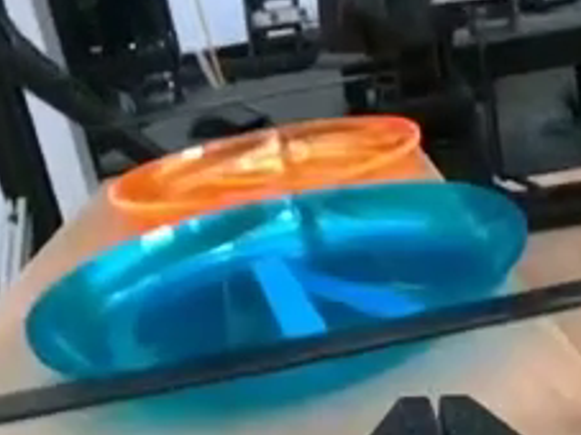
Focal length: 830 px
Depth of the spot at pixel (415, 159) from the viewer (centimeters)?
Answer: 41.5 centimeters
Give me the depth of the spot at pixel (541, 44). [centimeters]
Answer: 103.1 centimeters
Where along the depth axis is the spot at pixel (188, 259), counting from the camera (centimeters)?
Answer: 31.6 centimeters
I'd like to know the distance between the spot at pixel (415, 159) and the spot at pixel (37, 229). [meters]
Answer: 0.475 meters
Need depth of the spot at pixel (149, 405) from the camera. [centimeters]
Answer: 22.3 centimeters
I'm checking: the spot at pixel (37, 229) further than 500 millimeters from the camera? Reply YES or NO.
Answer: YES
